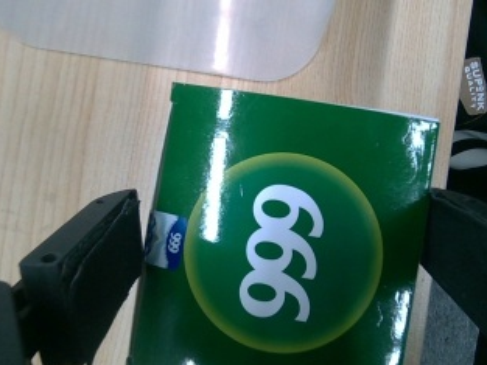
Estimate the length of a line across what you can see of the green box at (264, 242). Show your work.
Physical span ≈ 6.5 cm
Opposite edges: (150, 226), (417, 264)
Apparent span = √((417 - 150)² + (264 - 226)²) = 270 px
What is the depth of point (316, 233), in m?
0.09
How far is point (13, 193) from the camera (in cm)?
18.1
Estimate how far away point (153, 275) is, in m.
0.08
